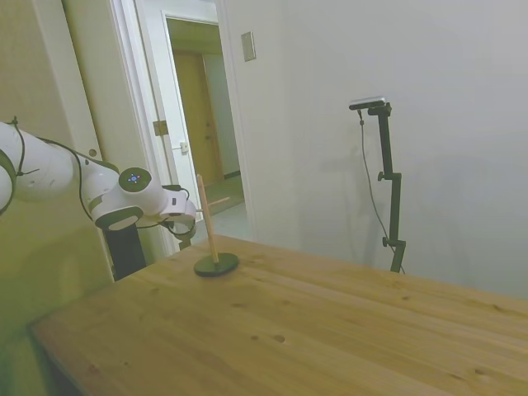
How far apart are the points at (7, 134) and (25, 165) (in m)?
0.051
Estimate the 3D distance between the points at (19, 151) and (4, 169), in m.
0.093
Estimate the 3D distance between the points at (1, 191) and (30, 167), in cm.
12.3
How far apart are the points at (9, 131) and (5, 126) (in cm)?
1.0
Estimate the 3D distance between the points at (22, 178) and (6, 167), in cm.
9.9
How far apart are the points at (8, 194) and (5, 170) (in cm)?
3.2
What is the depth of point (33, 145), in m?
0.528
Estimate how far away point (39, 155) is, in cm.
53.4
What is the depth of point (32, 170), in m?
0.524
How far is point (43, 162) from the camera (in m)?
0.540
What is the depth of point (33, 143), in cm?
53.0
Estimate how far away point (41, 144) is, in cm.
55.1
